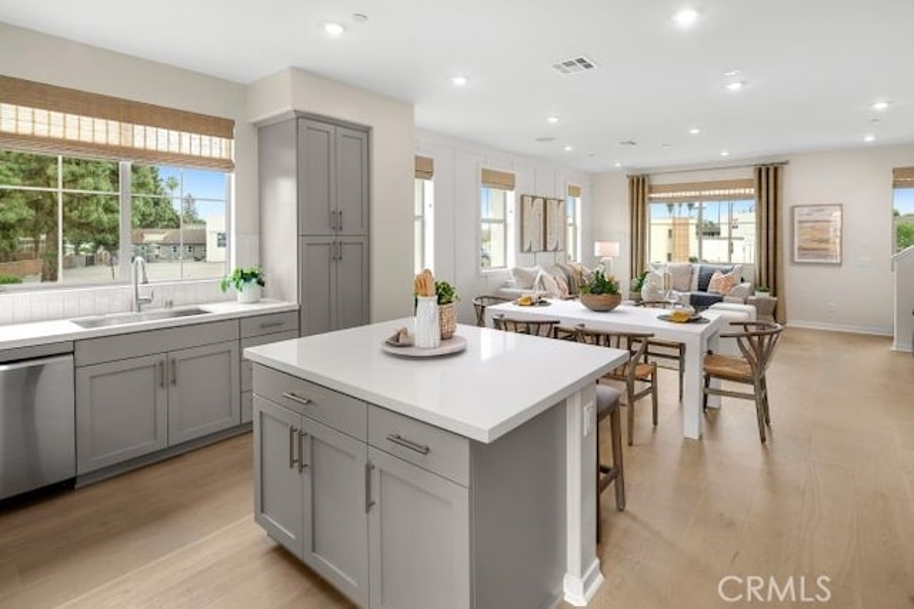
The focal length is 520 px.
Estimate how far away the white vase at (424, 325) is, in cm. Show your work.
Opposite edges: (424, 296), (427, 348)
Real span ≈ 21.7 cm
Span in pixels = √((427 - 424)² + (348 - 296)²) = 52 px
Distance from the camera = focal length · real span / span in pixels = 520 · 21.7 / 52 = 217.0 cm
